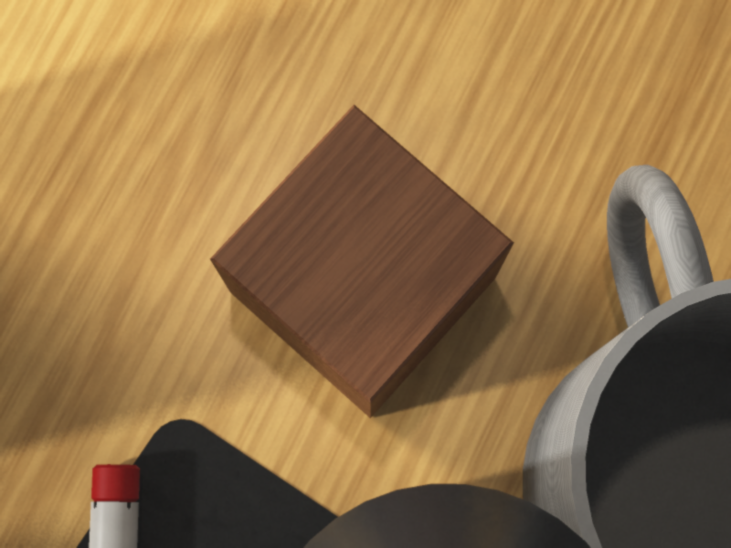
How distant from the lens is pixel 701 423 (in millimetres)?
382

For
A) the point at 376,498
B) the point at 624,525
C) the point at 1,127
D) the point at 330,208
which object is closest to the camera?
the point at 376,498

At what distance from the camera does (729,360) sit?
0.385 metres

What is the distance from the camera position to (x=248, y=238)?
34.1cm

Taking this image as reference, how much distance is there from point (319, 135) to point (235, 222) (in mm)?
35

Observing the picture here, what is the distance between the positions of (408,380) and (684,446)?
3.07 inches

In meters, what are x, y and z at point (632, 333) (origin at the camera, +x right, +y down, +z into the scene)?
(0.057, 0.013, 0.296)

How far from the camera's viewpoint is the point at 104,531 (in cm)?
36.8

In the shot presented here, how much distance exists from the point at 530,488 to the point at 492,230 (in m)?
0.072

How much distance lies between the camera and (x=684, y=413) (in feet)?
1.255

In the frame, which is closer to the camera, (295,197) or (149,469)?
(295,197)

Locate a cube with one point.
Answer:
(362,259)

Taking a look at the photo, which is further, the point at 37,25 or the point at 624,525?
the point at 37,25

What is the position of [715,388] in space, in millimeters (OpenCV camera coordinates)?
(97, 32, 384)

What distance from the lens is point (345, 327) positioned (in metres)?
0.337

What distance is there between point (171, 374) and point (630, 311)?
12.8cm

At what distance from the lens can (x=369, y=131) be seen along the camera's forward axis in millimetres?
346

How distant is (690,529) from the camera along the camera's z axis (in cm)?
37.7
